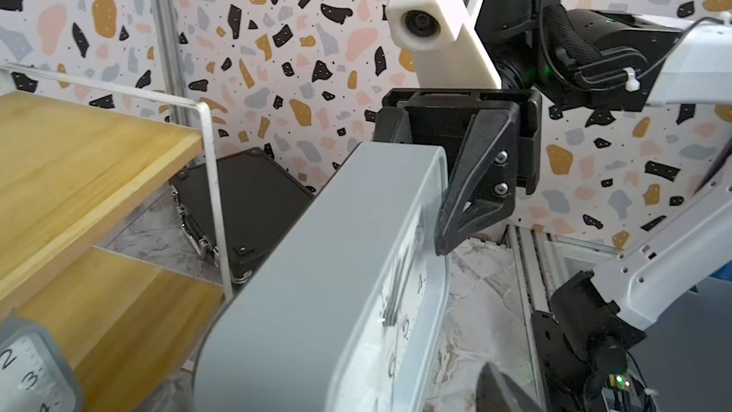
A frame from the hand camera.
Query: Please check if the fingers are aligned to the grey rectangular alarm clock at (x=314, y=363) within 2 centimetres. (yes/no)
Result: Yes
